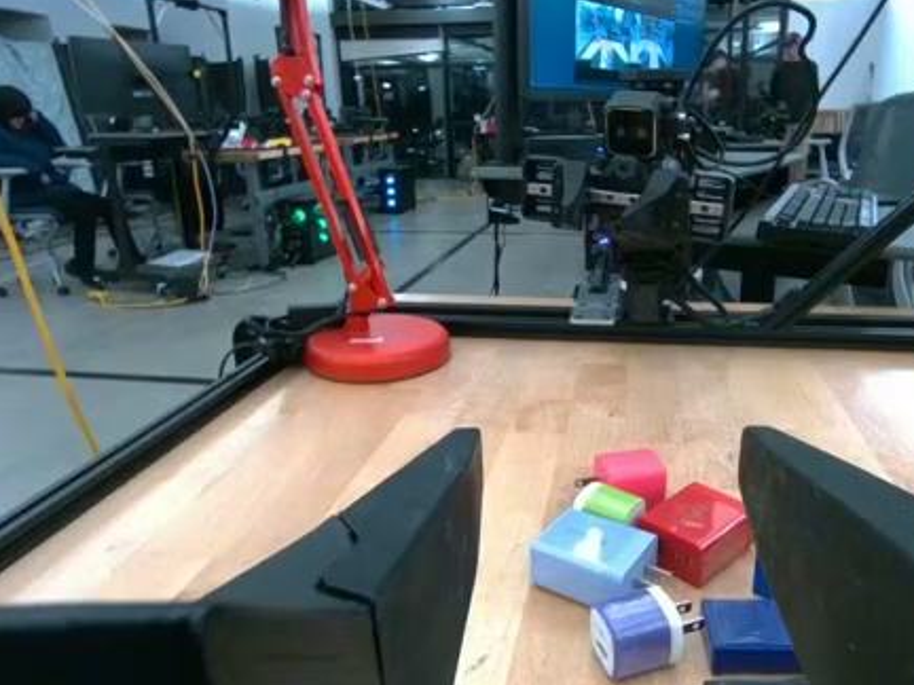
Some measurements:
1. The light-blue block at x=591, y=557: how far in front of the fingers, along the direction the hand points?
7.8 inches ahead.
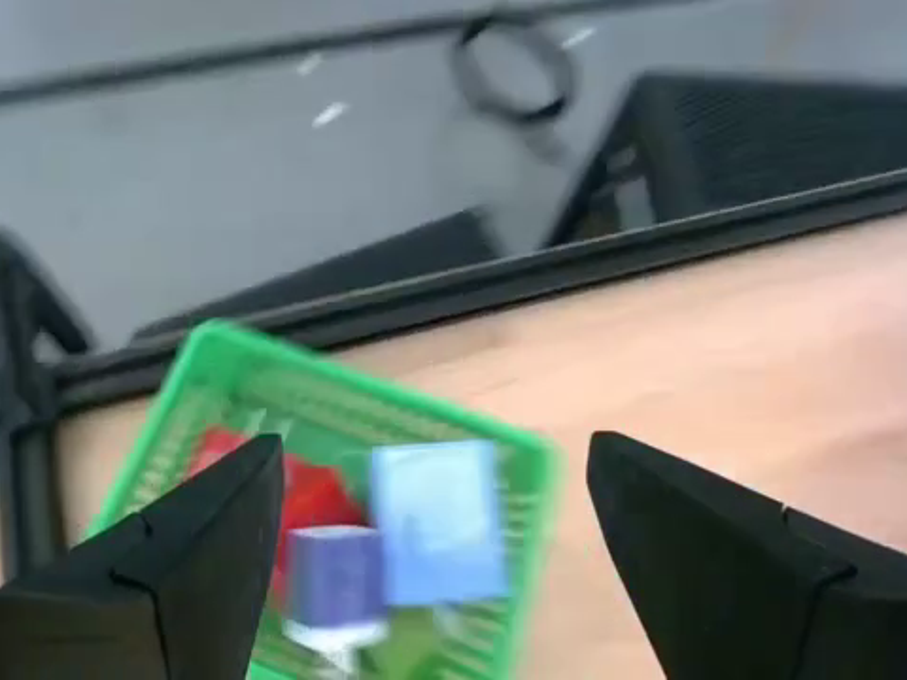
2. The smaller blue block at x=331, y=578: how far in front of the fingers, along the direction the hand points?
2.5 inches ahead.
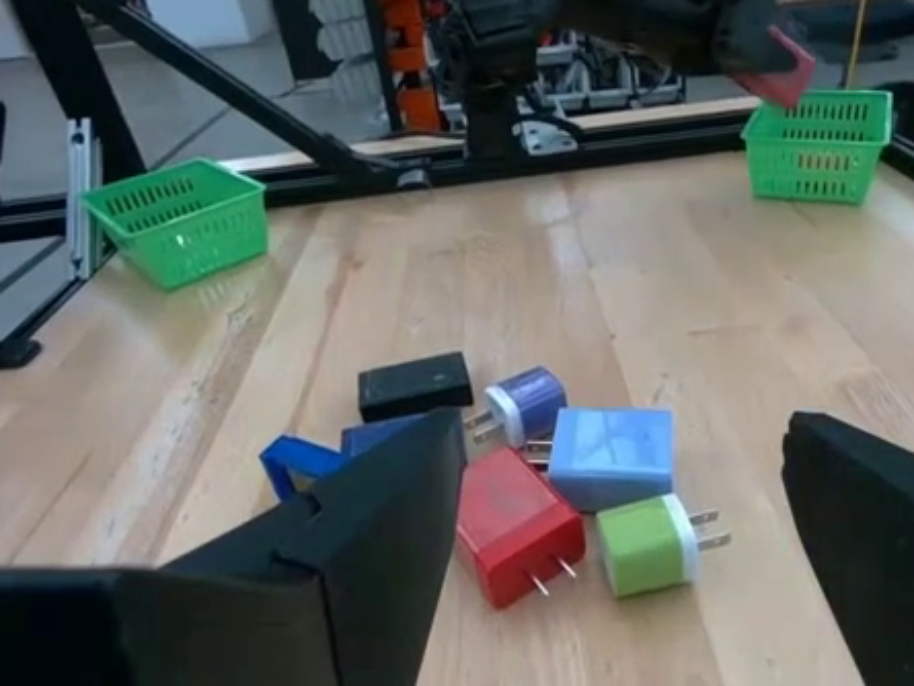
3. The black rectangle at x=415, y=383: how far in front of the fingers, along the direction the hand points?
9.4 inches ahead.
